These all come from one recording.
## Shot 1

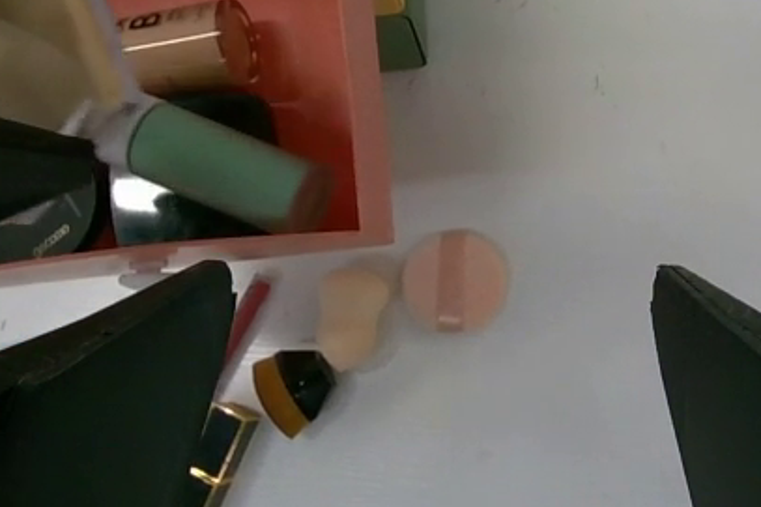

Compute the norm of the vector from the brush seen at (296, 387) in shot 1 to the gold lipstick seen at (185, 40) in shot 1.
20.4 centimetres

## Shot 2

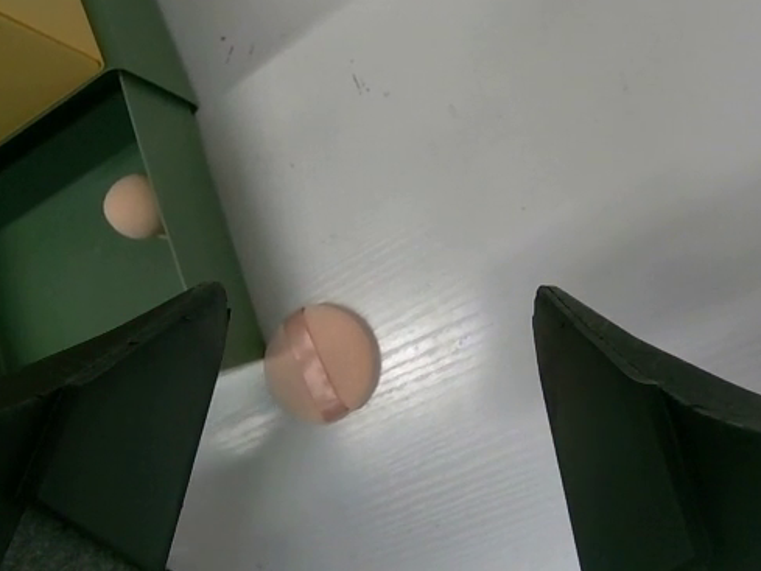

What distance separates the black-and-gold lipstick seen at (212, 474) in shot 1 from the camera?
39.9 centimetres

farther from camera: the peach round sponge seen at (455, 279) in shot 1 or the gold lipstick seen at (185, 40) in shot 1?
the peach round sponge

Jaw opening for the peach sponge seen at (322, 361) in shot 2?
6.3 centimetres

